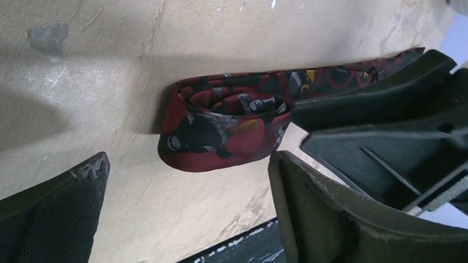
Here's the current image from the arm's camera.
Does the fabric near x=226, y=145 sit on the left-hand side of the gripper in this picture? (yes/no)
no
